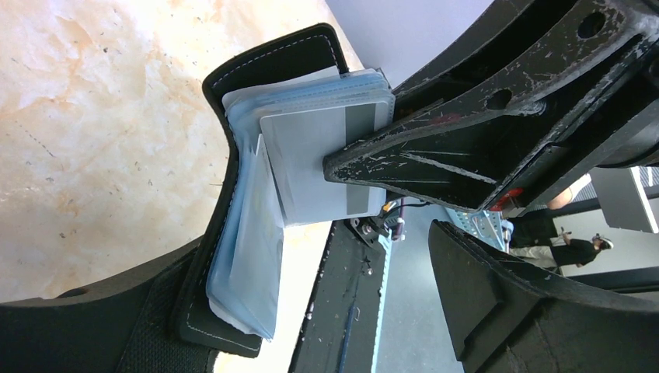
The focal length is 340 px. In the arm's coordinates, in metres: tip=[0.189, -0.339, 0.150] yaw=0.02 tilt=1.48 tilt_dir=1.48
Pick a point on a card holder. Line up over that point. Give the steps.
Card holder: at (305, 52)
Where the gripper would land: (169, 281)
Offset right in the image ≈ -0.049 m, ignoring height (the point only appears right of the landing spot because of the viewpoint)
Offset up in the image ≈ 0.051 m
Image right, in the arm's axes = (cos(yaw), sin(yaw)) = (cos(0.02), sin(0.02)) = (1.000, 0.020)
Image up, in the arm's axes = (-sin(yaw), cos(yaw)) = (-0.020, 1.000)
Move = offset right × image right + offset up × image up = -0.049 × (1.000, 0.020) + 0.051 × (-0.020, 1.000) = (-0.050, 0.050) m
Goal = tip + move = (0.189, -0.339) + (-0.050, 0.050) = (0.139, -0.289) m
Length of the move = √((-0.050)² + 0.050²) = 0.071 m
Lined up before moving (within 0.02 m)? 0.071 ≥ 0.02, so no
